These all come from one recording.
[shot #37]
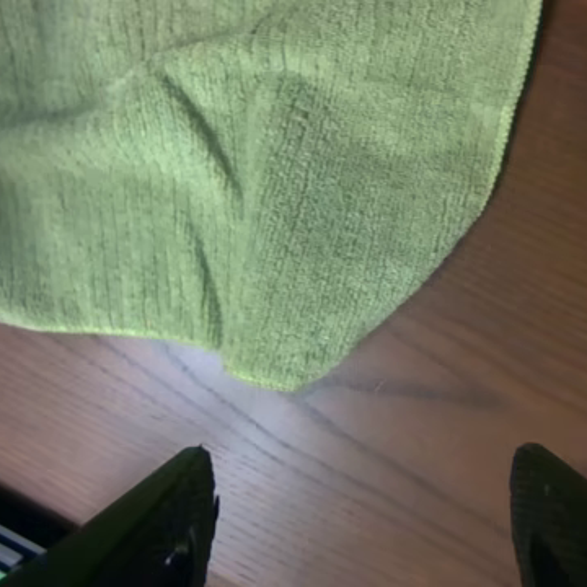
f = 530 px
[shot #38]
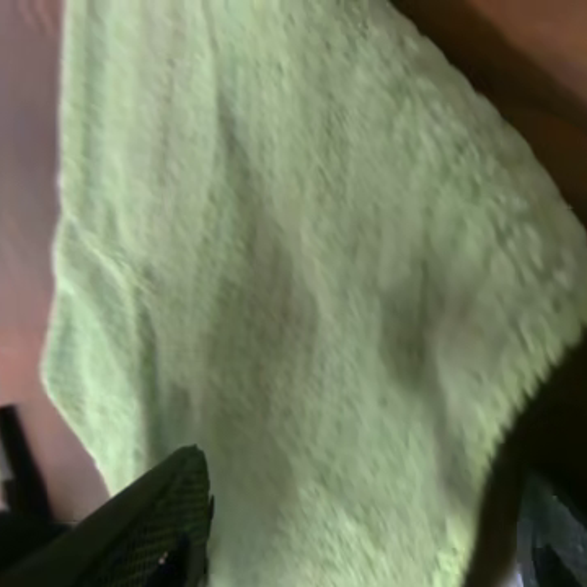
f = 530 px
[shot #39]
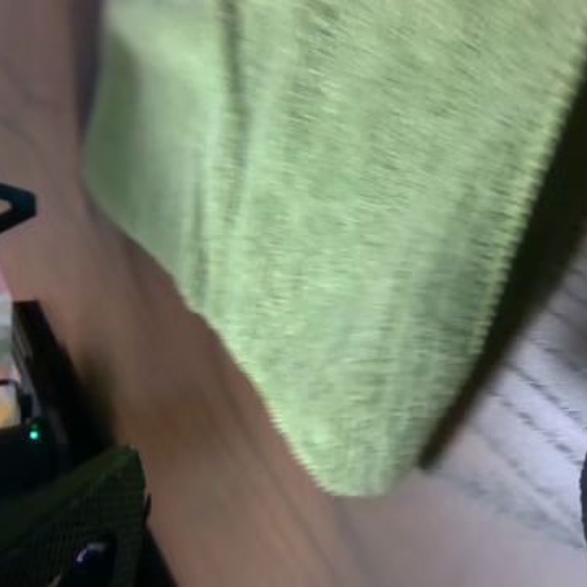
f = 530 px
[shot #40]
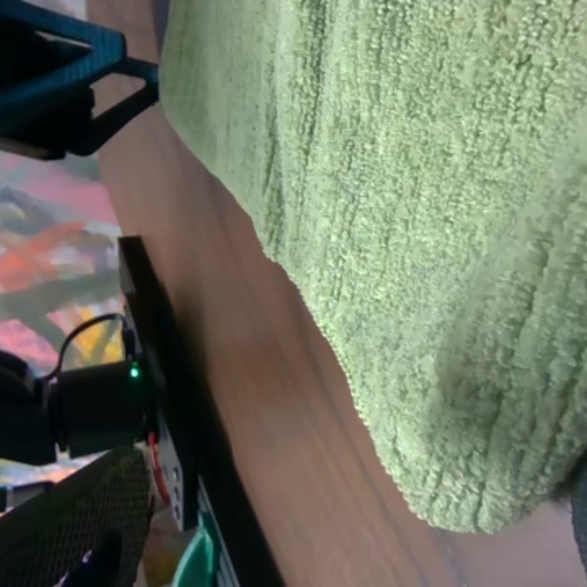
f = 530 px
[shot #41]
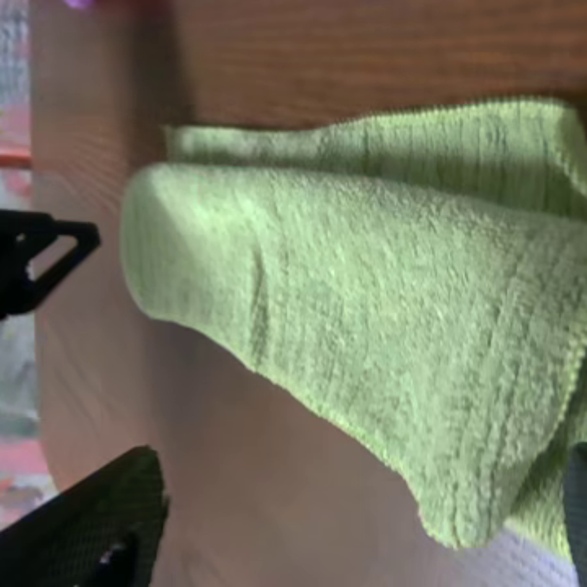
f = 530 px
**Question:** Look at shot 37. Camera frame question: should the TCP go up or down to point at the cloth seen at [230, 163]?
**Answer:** Up.

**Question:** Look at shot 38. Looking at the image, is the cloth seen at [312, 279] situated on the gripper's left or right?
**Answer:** Left.

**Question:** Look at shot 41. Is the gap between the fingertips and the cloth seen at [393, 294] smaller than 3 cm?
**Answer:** Nope.

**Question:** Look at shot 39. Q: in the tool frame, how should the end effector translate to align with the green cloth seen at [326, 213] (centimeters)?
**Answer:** Left 1.0 cm / up 2.4 cm.

